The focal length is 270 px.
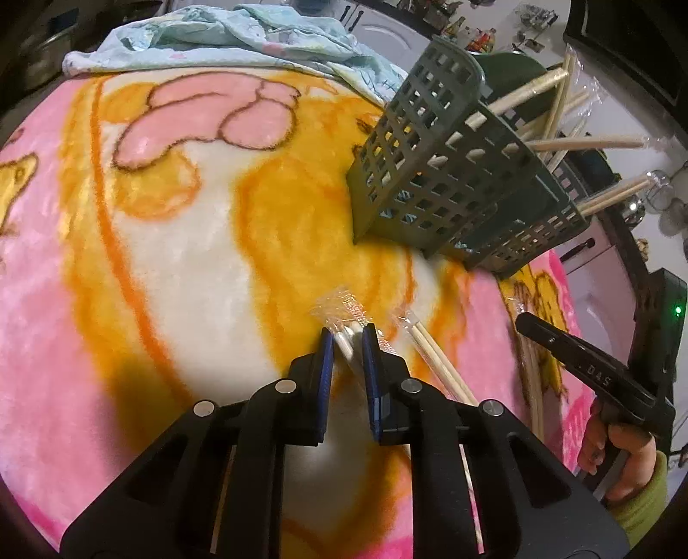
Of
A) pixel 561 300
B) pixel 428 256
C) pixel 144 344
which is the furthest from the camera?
pixel 561 300

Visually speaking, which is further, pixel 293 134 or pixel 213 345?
pixel 293 134

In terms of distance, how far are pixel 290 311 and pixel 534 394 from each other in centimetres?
22.7

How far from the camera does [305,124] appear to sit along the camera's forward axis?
0.198 m

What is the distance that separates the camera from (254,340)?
0.358ft

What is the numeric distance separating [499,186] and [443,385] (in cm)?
12.2

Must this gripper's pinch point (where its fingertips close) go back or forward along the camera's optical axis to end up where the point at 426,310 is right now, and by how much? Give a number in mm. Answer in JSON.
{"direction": "forward", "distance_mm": 33}

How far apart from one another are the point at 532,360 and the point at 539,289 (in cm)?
12.3

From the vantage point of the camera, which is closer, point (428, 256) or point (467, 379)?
point (467, 379)

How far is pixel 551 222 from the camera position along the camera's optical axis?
156 mm

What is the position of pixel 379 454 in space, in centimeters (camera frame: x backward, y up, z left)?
(-10.7, -8.9, -1.8)

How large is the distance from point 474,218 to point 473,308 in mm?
75

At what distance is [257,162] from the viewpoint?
0.511 ft

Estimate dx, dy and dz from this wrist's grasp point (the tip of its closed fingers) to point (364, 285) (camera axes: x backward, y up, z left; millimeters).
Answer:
(-19, 28, -12)

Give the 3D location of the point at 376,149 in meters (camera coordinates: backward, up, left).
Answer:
(-0.157, 0.081, -0.021)

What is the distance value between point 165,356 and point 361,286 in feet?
0.352

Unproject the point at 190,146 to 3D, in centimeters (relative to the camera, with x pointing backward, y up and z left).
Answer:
(-13.8, 8.3, 10.0)

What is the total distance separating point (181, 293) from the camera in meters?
0.102

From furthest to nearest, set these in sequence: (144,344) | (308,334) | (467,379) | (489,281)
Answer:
(489,281), (467,379), (308,334), (144,344)

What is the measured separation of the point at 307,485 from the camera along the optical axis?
87mm

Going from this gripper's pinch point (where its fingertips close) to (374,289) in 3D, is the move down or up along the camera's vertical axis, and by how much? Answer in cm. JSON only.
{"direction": "up", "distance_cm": 2.6}

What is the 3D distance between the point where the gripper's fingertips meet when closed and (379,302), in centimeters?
3.4

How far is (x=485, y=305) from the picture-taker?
0.198m

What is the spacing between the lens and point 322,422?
0.069 m

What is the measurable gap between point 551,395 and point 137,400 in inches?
13.42

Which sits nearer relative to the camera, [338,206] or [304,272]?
[304,272]

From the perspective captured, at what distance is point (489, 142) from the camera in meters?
0.100
